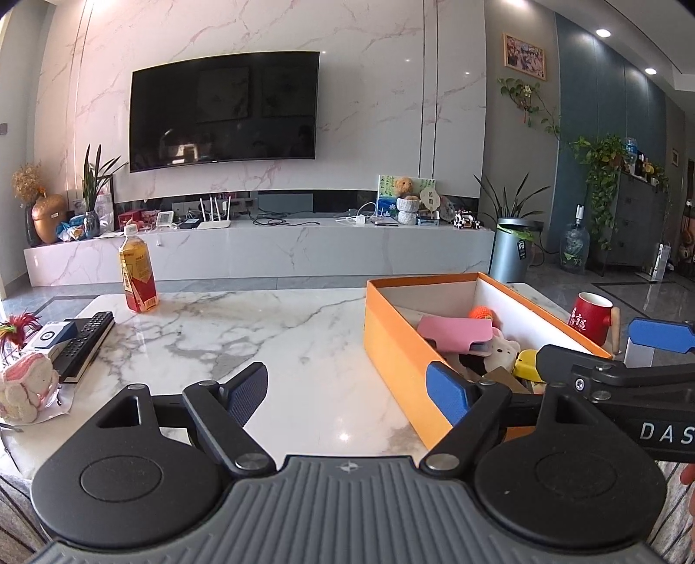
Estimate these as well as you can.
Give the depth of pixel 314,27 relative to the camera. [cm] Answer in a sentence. Pixel 314,27 sits 152.0 centimetres from the camera.
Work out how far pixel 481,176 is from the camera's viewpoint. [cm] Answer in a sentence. The estimated depth of pixel 481,176 from the camera is 206.2 centimetres.
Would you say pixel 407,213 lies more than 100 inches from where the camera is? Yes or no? No.
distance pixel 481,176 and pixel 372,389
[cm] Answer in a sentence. distance from pixel 481,176 to pixel 372,389 is roughly 209.6 centimetres
